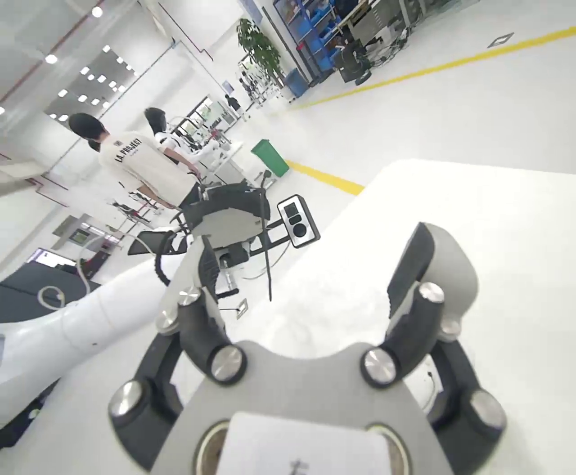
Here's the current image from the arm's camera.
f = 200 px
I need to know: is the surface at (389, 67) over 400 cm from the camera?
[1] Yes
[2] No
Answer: 2
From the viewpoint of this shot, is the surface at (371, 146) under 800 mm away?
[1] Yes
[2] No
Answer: 2
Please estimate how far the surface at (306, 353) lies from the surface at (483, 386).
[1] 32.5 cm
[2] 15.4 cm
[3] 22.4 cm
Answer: 3
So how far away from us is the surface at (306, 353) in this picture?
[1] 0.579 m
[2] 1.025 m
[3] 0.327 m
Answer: 3
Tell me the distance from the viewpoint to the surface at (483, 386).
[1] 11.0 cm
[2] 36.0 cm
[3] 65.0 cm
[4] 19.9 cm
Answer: 4
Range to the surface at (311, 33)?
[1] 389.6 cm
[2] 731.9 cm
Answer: 1
